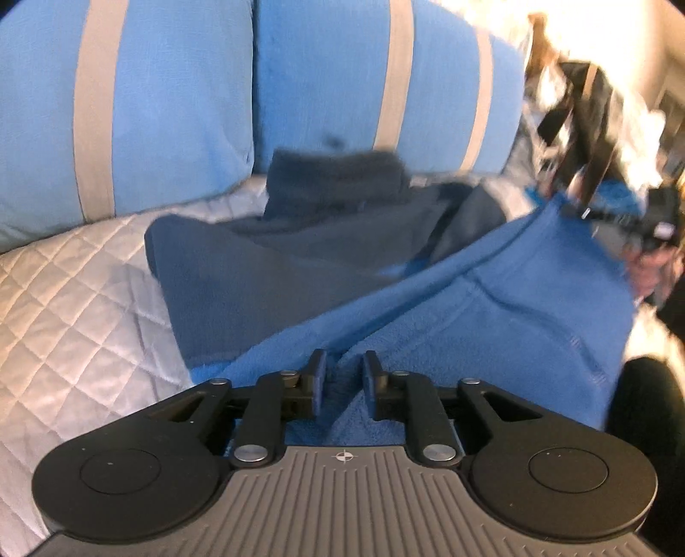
Q1. Depth reading at point (290, 63)?
A1. The z-distance from the camera to point (290, 63) is 318 mm.

Q2. At what distance from the camera does point (273, 288) appear?
A2. In camera coordinates, point (273, 288) has a depth of 230 mm.

Q3. How far does point (88, 207) lie from the point of view of this shot?
A3. Looking through the camera, point (88, 207) is about 258 mm away.

